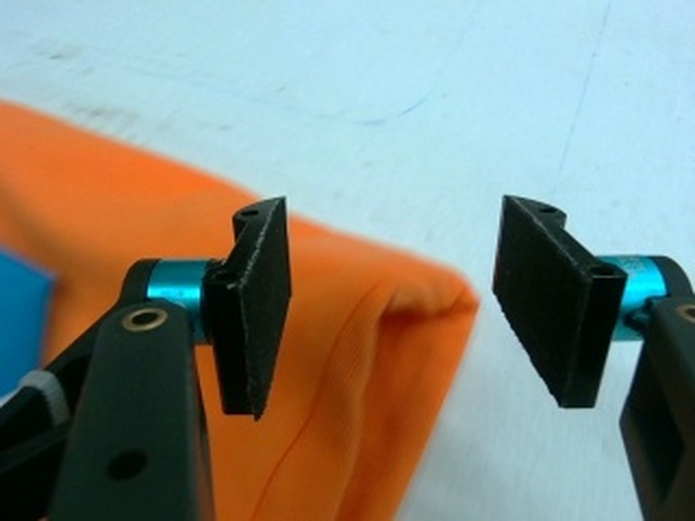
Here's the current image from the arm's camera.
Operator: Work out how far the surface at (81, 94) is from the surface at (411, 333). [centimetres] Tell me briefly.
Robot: Around 23.8 centimeters, point to point.
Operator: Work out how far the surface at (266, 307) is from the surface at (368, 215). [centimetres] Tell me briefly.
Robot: Around 11.5 centimeters, point to point.
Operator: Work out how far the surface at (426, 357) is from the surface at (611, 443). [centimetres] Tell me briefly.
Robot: Around 6.1 centimeters, point to point.
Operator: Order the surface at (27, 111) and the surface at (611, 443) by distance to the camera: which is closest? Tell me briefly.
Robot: The surface at (611, 443) is in front.
